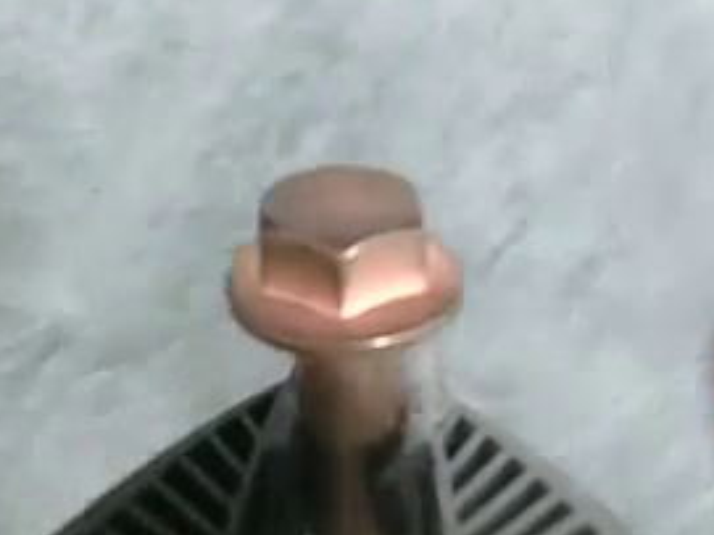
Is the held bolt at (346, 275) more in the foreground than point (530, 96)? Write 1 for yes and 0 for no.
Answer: 1
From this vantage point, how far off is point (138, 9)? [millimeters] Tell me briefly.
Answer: Point (138, 9) sits 332 mm from the camera.
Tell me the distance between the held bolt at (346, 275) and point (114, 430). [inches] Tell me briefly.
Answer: Straight-line distance, the held bolt at (346, 275) to point (114, 430): 7 in.
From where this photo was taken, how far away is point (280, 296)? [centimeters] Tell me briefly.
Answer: Along the camera's viewing axis, point (280, 296) is 11 cm out.
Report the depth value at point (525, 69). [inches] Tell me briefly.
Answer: The distance between the lens and point (525, 69) is 14 in.
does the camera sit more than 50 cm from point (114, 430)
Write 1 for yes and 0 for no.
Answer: 0
